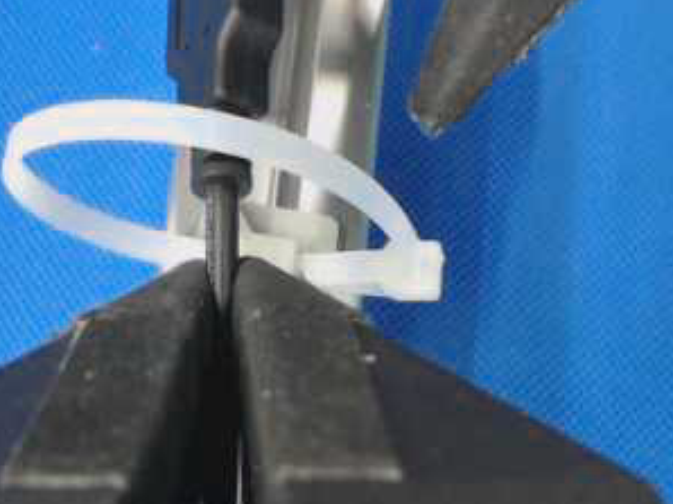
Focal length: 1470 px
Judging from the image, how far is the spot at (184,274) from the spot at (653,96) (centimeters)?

~13.9 cm

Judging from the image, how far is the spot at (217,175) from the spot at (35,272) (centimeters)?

~8.3 cm

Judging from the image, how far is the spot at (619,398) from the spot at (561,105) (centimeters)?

~5.3 cm

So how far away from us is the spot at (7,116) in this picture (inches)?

Estimated at 9.7 in.

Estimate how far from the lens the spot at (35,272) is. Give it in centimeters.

About 23.6 cm from the camera.

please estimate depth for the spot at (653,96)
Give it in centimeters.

It's 26.1 cm away.

